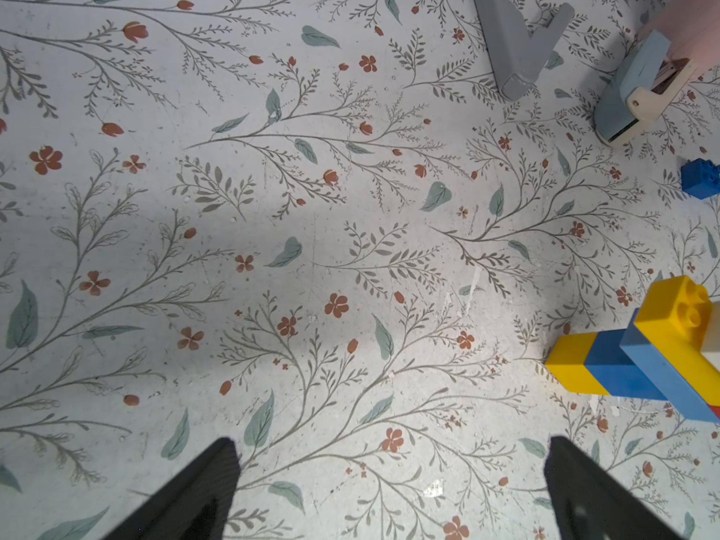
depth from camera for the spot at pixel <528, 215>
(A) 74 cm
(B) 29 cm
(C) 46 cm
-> B
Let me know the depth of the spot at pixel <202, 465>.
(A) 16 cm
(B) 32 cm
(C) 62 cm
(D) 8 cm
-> D
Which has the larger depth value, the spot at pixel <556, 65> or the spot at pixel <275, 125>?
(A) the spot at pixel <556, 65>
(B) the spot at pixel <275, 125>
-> A
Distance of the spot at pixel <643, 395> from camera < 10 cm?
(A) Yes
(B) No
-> B
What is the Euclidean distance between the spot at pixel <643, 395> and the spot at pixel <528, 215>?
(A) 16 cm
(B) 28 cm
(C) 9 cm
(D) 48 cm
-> A
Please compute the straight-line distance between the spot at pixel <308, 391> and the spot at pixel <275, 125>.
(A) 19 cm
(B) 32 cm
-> A
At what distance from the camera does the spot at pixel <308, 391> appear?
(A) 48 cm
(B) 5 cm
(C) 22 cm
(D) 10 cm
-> C
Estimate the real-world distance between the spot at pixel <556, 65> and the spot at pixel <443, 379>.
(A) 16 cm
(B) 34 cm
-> B
